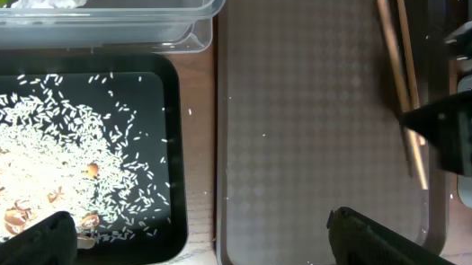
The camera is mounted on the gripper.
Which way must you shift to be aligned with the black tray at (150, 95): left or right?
Should be left.
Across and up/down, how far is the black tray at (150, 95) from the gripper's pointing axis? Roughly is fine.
Go 5 cm left and 3 cm down.
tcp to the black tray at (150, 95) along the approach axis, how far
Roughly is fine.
Estimated 21 cm.
